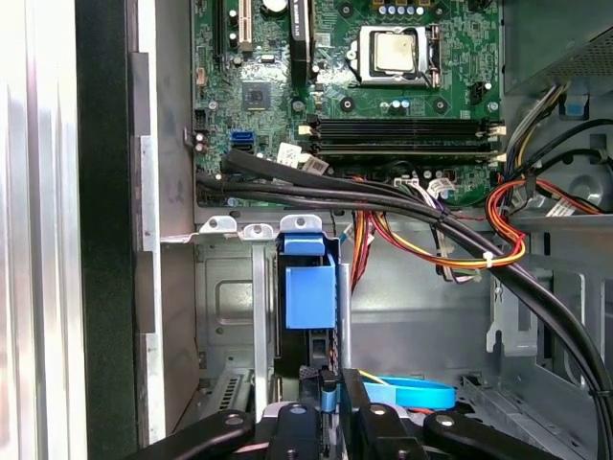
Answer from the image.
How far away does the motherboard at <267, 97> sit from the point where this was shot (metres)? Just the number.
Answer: 0.298
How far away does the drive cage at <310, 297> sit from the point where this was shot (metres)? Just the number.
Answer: 0.160
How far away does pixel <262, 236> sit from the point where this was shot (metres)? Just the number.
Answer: 0.159
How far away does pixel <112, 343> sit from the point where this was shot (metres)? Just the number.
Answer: 0.141
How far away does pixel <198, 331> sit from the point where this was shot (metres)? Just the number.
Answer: 0.310
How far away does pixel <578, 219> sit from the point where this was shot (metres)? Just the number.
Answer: 0.221
